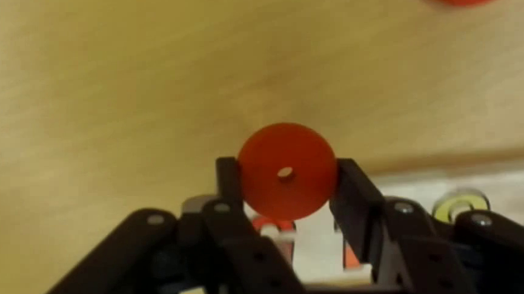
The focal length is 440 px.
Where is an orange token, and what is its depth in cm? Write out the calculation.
Pixel: (286, 144)
Edge pixels: (269, 125), (305, 217)
Size in pixels = √((305 − 269)² + (217 − 125)²) = 99 px
Physical size ≈ 3.7 cm
Distance from the camera = focal length × physical size / size in pixels = 440 × 3.7 / 99 = 16.4 cm
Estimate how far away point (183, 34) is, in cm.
18.5
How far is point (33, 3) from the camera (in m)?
0.179
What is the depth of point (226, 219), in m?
0.120
